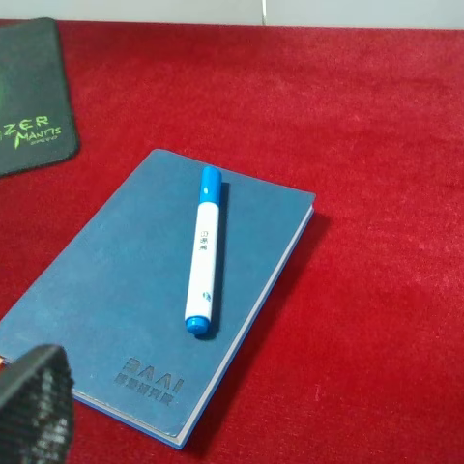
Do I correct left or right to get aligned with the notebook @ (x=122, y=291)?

Left.

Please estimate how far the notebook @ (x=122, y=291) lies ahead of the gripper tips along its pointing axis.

I'd say 10.5 in.

